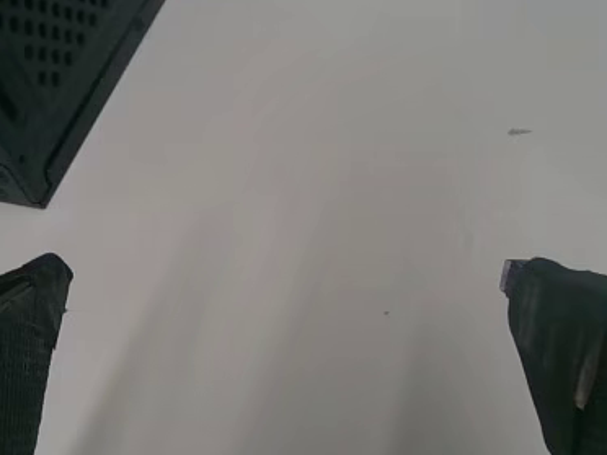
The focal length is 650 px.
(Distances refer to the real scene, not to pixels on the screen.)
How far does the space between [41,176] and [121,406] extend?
3.57 inches

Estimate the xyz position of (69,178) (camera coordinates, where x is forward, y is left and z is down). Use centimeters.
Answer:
(21.6, 8.1, -1.7)

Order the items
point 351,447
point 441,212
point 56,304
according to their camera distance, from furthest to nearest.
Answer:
point 441,212 > point 351,447 > point 56,304

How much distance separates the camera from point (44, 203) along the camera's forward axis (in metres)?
0.212

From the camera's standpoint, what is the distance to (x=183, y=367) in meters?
0.170

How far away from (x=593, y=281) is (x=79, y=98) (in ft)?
0.635

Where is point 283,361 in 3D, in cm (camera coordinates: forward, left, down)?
(16.9, 0.6, 3.5)

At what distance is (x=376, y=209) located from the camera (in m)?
0.196

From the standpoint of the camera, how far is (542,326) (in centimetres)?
9.2

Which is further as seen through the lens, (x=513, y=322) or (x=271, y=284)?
(x=271, y=284)

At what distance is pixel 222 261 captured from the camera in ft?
0.621

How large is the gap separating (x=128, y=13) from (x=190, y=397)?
0.165m

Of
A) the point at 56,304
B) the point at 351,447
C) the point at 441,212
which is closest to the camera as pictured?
the point at 56,304

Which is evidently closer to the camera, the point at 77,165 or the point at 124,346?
the point at 124,346

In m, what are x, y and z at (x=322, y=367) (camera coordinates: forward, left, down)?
(0.167, -0.005, 0.036)

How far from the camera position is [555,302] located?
8.9 cm

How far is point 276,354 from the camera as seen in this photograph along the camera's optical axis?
0.171 meters

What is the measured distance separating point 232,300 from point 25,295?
0.329 feet

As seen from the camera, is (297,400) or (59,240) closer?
(297,400)

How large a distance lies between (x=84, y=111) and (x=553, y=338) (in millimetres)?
189

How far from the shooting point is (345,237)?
0.627ft

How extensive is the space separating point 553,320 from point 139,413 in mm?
111

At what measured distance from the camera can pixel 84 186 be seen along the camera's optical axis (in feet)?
0.702
